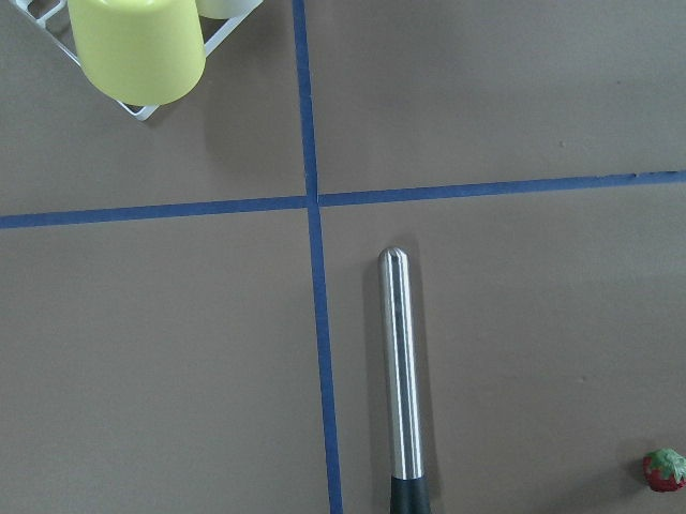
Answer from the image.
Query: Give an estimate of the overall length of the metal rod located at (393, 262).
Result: That's around 17.4 cm.
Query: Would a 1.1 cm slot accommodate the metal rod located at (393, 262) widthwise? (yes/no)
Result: No
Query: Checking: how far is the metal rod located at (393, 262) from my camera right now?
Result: Somewhere near 37.9 cm.
